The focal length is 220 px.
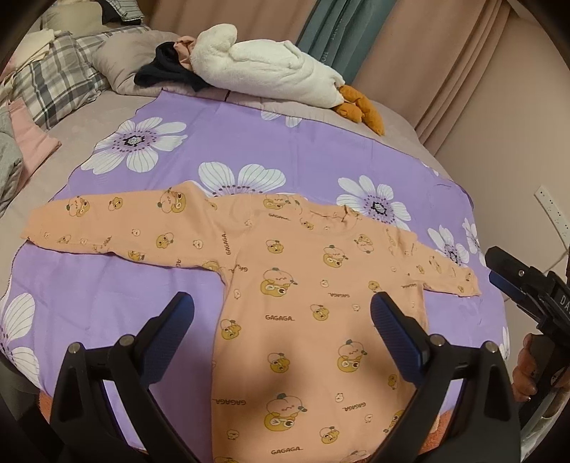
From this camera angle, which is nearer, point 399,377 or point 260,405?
point 260,405

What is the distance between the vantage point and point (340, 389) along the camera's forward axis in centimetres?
20.5

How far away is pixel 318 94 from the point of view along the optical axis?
607mm

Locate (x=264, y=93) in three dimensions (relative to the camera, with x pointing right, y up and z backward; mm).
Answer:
(-62, 404, -537)

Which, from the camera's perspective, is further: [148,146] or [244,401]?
[148,146]

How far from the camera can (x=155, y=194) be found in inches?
11.40

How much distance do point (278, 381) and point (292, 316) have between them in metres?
0.083

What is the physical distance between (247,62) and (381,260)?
0.583m

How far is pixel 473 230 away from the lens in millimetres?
680

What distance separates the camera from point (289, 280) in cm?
28.1

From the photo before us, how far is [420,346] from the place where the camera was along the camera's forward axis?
6.4 cm

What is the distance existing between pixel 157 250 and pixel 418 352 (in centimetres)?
27.7

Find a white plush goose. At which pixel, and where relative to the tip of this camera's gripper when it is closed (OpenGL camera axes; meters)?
(270, 67), offset (-0.040, 0.485, -0.342)

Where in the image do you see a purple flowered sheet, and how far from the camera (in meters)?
[249, 142], 0.482 meters

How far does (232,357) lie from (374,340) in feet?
0.634

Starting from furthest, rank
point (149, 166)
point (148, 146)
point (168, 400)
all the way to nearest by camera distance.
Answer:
point (148, 146) → point (149, 166) → point (168, 400)

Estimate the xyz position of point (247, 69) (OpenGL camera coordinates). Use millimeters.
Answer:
(-101, 435, -458)

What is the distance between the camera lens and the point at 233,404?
0.534ft

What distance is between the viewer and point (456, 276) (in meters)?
0.432
